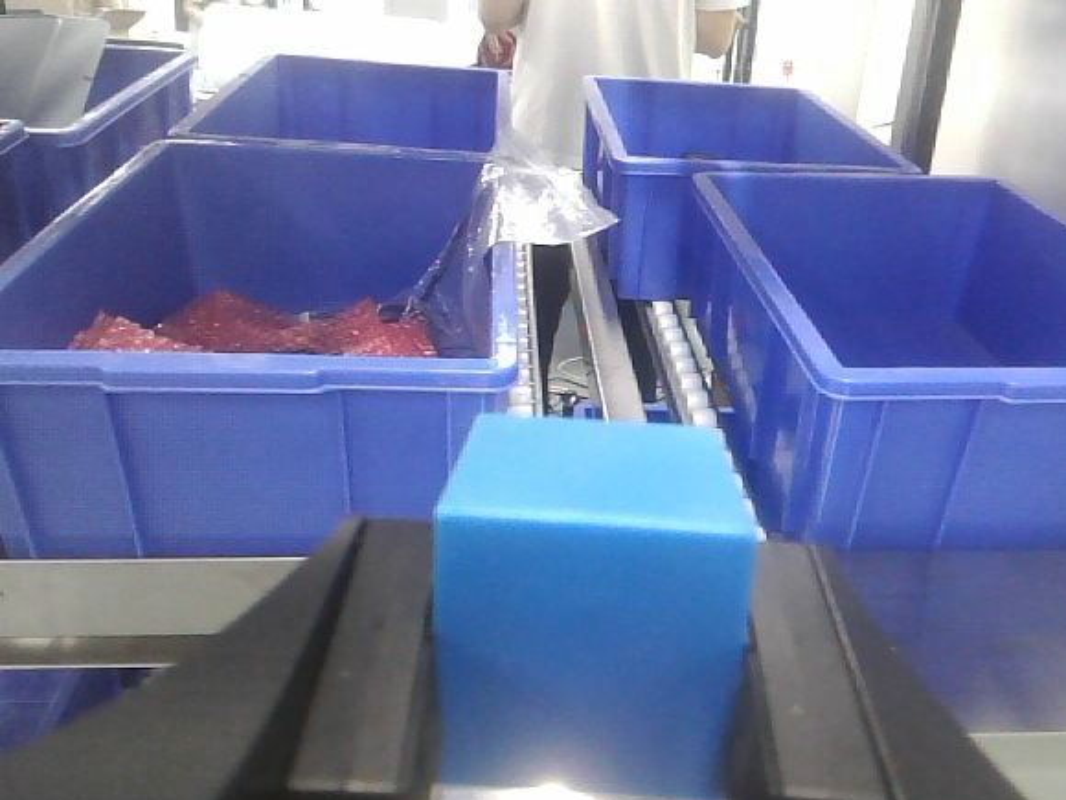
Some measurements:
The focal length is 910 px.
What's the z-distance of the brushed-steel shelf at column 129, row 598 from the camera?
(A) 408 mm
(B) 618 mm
B
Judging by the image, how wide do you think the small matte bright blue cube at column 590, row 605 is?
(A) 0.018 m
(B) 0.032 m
B
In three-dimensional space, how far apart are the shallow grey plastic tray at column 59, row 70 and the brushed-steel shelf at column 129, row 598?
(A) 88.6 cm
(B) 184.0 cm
A
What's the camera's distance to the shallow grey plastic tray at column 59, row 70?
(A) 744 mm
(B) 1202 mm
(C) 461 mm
B
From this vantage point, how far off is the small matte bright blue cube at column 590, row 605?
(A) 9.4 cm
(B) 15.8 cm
A
